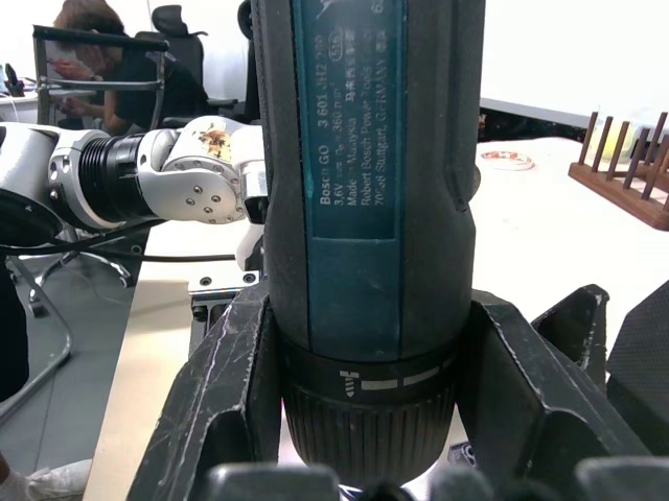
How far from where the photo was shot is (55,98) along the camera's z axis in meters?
1.157

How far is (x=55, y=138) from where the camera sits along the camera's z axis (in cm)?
26.7

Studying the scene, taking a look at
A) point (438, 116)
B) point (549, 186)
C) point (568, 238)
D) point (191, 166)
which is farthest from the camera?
point (549, 186)

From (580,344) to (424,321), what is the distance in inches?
2.67

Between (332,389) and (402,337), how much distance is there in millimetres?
16

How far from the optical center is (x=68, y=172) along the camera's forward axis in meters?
0.245

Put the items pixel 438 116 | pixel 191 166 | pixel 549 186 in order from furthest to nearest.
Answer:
pixel 549 186
pixel 191 166
pixel 438 116

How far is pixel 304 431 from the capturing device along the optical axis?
0.261ft

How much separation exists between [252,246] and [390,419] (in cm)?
16.6

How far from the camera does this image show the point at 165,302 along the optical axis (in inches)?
12.96

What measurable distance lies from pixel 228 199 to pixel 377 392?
0.669 feet

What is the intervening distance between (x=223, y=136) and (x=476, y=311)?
0.704ft

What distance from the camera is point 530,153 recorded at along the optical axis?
738 mm

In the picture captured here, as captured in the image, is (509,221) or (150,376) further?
(509,221)

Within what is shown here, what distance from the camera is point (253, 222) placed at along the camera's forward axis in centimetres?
22.4

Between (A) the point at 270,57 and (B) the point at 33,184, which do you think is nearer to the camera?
(A) the point at 270,57

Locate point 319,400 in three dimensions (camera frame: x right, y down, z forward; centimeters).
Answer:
(-0.3, 2.7, 7.2)

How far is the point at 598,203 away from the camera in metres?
0.530

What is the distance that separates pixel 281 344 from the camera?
76 millimetres

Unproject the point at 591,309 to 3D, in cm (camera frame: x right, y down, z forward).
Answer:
(6.6, 1.6, 10.5)

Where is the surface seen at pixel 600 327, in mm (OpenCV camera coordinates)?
(69, 21, 106)

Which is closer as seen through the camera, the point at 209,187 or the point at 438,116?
the point at 438,116

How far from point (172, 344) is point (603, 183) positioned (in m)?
0.556
